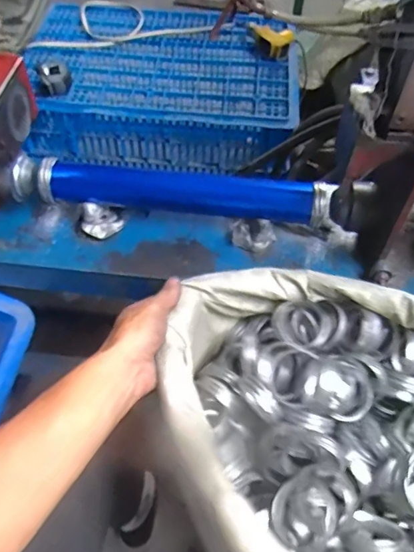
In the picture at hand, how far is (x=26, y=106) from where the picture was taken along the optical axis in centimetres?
55.2

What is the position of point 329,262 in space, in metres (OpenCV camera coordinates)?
(0.159, -0.018, 0.624)

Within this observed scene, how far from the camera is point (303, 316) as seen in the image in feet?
1.859

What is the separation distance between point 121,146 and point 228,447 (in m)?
0.789

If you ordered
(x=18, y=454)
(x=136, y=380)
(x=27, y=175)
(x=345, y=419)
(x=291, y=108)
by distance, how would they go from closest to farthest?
1. (x=18, y=454)
2. (x=136, y=380)
3. (x=345, y=419)
4. (x=27, y=175)
5. (x=291, y=108)

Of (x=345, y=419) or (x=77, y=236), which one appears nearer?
(x=345, y=419)

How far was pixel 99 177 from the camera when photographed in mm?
623

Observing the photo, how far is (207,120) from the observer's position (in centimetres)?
99.2

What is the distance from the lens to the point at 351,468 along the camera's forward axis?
466 mm

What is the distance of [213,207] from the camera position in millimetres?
623

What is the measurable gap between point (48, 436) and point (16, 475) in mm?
34

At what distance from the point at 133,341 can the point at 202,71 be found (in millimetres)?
820

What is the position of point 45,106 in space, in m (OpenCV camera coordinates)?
(-0.334, -0.352, 0.999)

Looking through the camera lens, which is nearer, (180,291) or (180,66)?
(180,291)

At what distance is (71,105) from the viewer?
1001 millimetres

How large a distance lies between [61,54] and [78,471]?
100.6cm

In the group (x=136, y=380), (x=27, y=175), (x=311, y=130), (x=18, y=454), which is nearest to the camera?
(x=18, y=454)

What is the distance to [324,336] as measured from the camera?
525 millimetres

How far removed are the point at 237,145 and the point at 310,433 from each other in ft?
2.408

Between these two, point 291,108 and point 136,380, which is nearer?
point 136,380

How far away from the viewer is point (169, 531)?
880mm

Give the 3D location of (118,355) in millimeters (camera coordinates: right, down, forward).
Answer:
(-77, 69, 419)

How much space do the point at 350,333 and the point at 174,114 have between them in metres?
0.657
